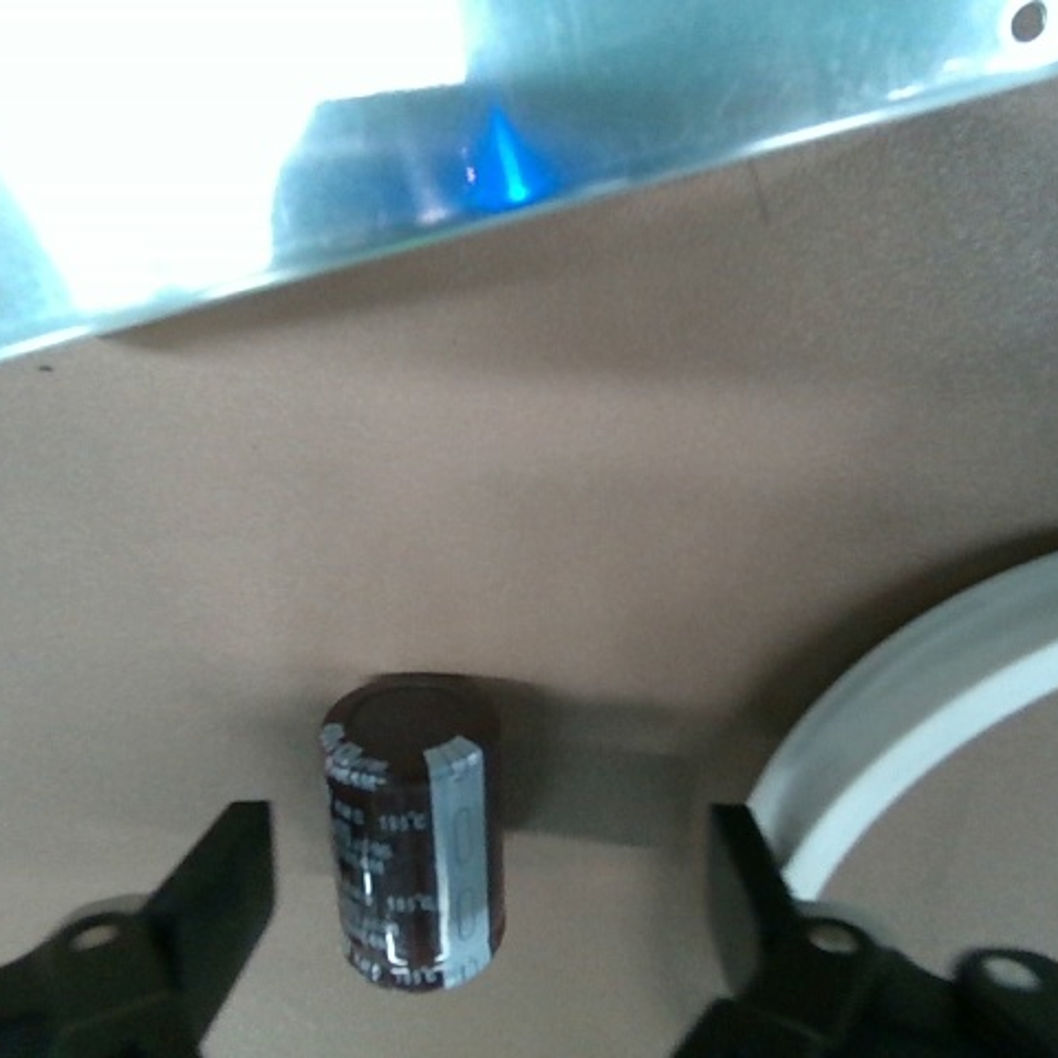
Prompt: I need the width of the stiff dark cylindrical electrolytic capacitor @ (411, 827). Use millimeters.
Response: I'd say 27 millimeters.

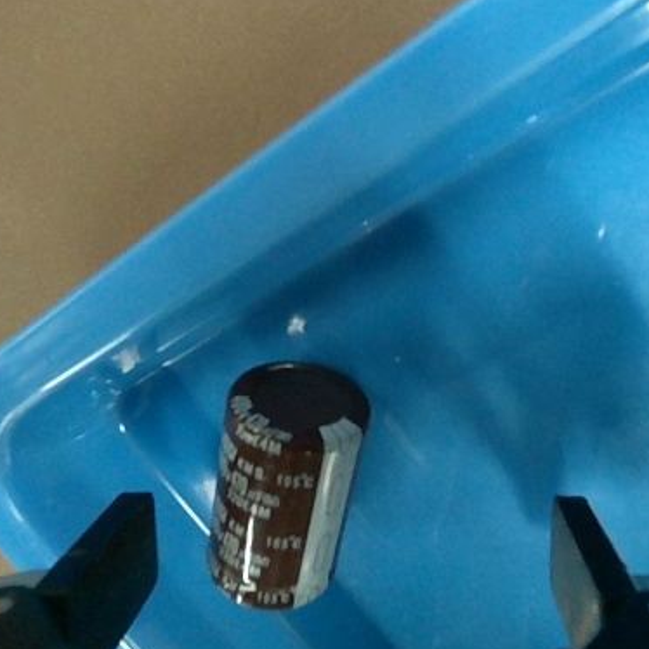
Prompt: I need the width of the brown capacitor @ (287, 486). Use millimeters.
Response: I'd say 27 millimeters.

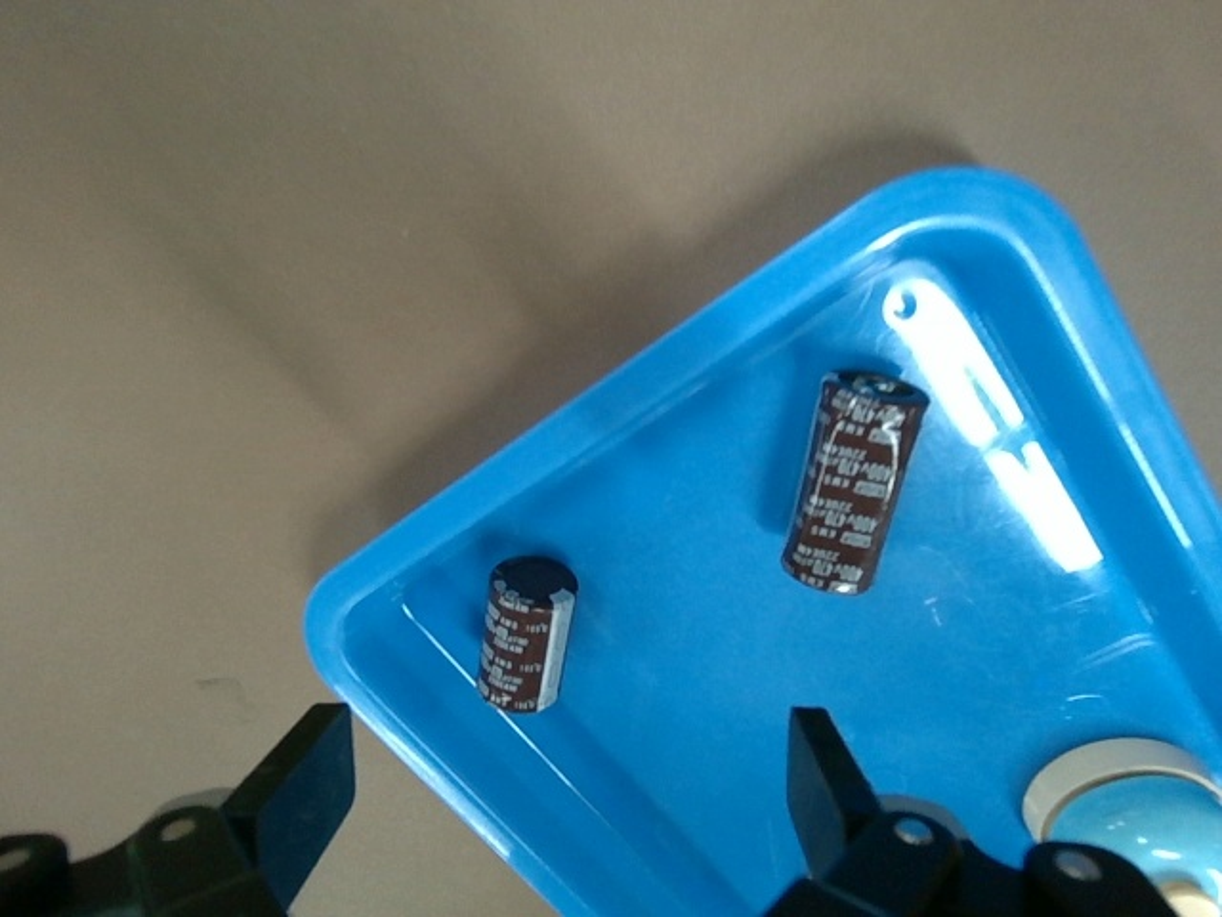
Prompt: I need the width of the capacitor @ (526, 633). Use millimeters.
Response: I'd say 26 millimeters.

